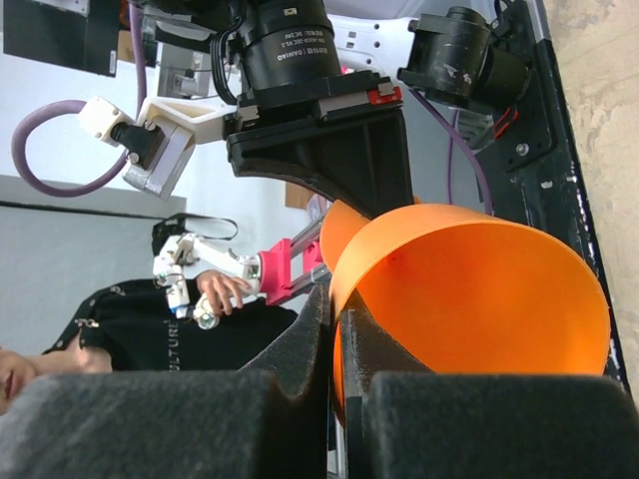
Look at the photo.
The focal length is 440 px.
Given the point at (491, 295) and the point at (6, 303), return the one farther from the camera. Answer in JSON.
Answer: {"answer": "point at (6, 303)"}
depth from camera for the point at (495, 312)
[cm] Answer in JSON.
Answer: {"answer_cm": 15.5}
Which object, the point at (480, 362) or the point at (173, 85), has more distance to the camera? Answer in JSON.
Answer: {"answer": "point at (173, 85)"}
distance from camera to the point at (150, 221) (cm)? Answer in JSON.
Answer: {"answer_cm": 274.7}
Looking at this photo, what's the depth of the point at (141, 323) (cm)? Answer in JSON.
Answer: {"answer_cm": 113.0}
Measure the straight-line distance from the point at (491, 295) to the point at (495, 312). [cm] Answer in JSON.
Answer: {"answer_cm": 0.6}
